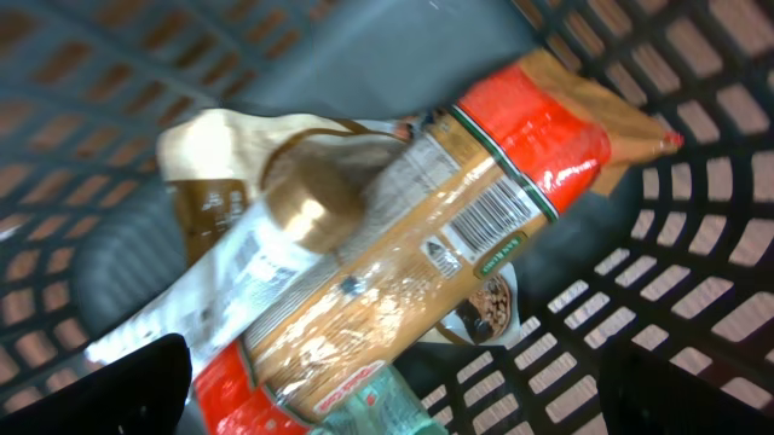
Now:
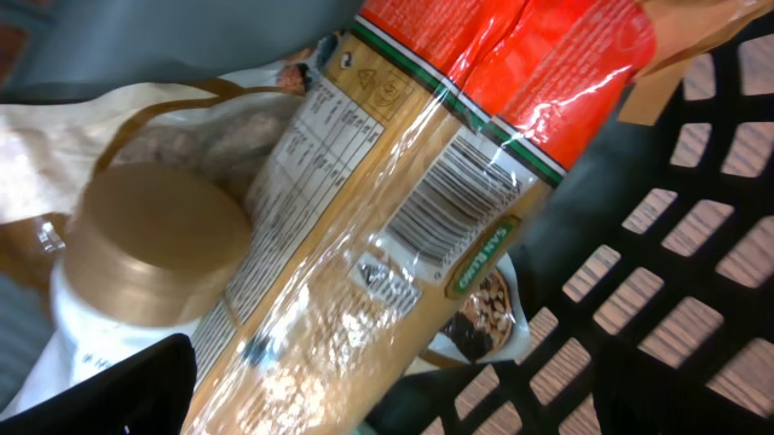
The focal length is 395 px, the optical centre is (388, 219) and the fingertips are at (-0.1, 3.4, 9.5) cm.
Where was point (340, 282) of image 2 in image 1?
[414, 249]
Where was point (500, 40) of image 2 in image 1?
[532, 135]
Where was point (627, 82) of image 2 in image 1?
[596, 170]
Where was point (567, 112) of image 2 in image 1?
[562, 179]
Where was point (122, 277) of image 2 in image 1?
[310, 212]
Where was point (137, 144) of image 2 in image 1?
[297, 149]
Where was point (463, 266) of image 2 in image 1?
[488, 258]
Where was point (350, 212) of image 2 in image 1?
[431, 208]
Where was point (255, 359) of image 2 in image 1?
[348, 289]
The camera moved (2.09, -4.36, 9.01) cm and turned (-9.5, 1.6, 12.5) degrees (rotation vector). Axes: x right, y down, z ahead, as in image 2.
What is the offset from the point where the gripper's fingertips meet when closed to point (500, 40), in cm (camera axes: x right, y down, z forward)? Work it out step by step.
In image 1: (532, 135)
Lens distortion: small, but the parallax is too slight for a reliable depth
Depth by eye: about 9.4 cm
Right of the camera = (x - centre x) * depth / focal length = (500 - 388) * 9.4 / 395 = 2.7 cm
Down from the camera = (y - centre y) * depth / focal length = (40 - 219) * 9.4 / 395 = -4.3 cm
Offset = (right, down, depth) - fingertips = (2.7, -4.3, 9.4) - (-0.1, 3.4, 9.5) = (2.8, -7.7, -0.1) cm
Between the fingers? no
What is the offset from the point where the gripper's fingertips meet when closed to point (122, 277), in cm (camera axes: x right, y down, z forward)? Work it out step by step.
In image 1: (310, 212)
Lens distortion: small
Without the rotation = (310, 212) rotated by (9.5, -1.6, -12.5) degrees = (291, 165)
Disparity in x = 291 - 122 = 169 px
Pixels from centre = 291 - 388 = -97 px
Depth = (focal length * move right - pixels from centre * move ahead) / disparity = (395 * 2.09 - (-97) * 9.01) / 169 = (825.55 - (-873.97)) / 169 = 1699.52 / 169 = 10.1 cm
Right of the camera = (x - centre x) * depth / focal length = (122 - 388) * 10.1 / 395 = -6.8 cm
Down from the camera = (y - centre y) * depth / focal length = (277 - 219) * 10.1 / 395 = 1.5 cm
Offset = (right, down, depth) - fingertips = (-6.8, 1.5, 10.1) - (-0.1, 3.4, 9.5) = (-6.7, -1.9, 0.6) cm
Between the fingers? no
